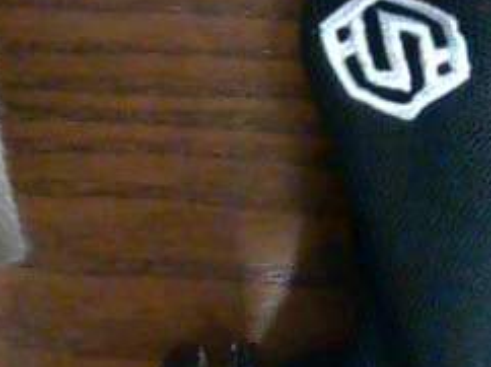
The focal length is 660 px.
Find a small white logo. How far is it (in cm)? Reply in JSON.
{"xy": [390, 39], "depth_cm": 8.6}
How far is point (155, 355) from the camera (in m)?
0.100
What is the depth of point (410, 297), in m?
0.086
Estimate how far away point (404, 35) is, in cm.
8.6
